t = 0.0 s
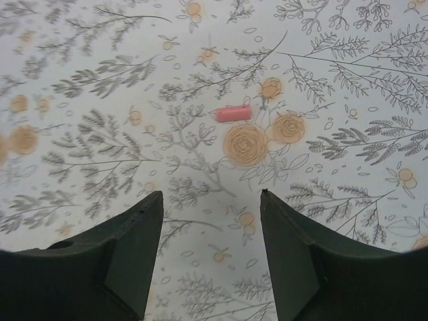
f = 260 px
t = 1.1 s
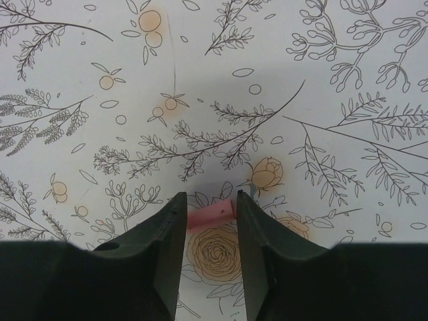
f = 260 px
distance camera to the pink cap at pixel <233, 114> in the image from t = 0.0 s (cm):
23.7
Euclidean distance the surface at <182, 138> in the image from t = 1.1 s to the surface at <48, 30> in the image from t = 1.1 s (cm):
10.1
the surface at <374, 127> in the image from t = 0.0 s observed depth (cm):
22.4
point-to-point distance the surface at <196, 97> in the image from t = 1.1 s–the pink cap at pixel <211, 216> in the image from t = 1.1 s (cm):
6.8
